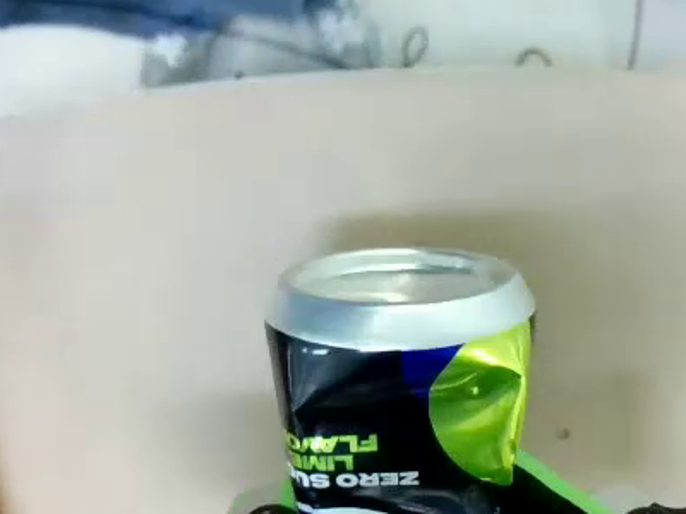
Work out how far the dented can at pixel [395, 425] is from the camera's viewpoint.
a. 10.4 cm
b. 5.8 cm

a. 10.4 cm

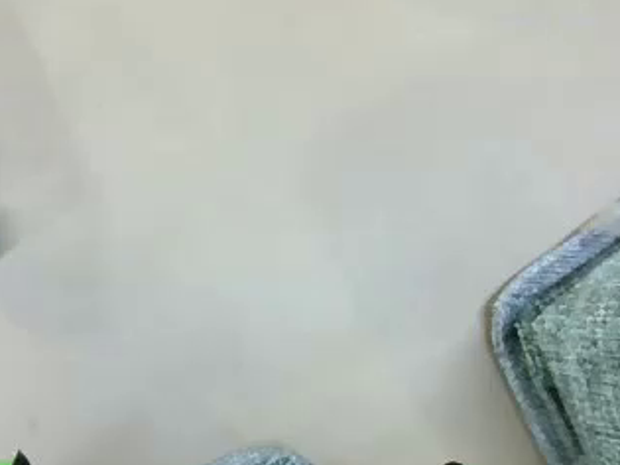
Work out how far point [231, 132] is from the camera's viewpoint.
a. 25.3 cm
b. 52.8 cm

a. 25.3 cm

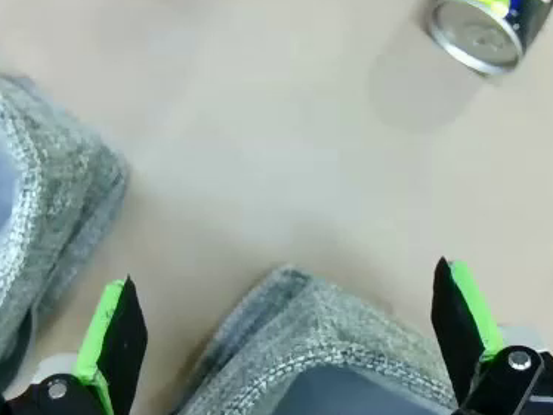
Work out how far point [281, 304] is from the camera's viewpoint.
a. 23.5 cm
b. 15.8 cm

a. 23.5 cm

